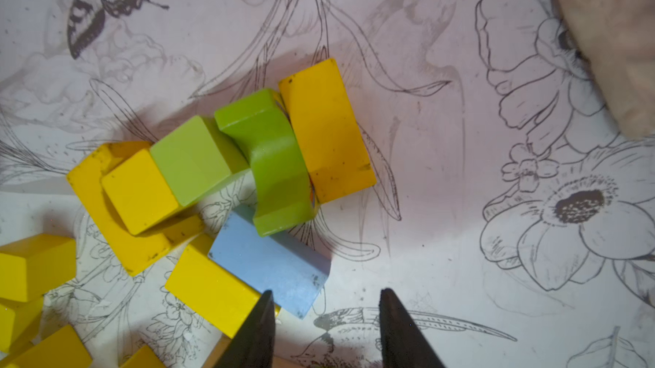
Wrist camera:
Compute the depth of the small yellow block seen at (36, 255) in camera coordinates.

Roughly 5.4 inches.

distance left right from fingers to the small yellow block seen at (36, 255)?

Left by 6.3 inches.

